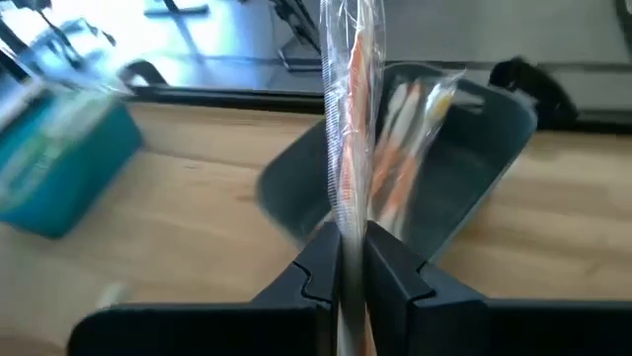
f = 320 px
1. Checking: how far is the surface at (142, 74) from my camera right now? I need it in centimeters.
52.6 centimeters
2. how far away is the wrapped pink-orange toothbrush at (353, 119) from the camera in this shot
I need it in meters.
0.106 meters
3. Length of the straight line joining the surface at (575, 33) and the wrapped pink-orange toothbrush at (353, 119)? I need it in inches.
88.7 inches
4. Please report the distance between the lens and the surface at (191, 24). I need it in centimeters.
265.9 centimeters
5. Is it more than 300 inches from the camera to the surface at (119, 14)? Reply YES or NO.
NO
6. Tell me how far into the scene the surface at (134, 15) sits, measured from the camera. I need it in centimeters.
300.2 centimeters
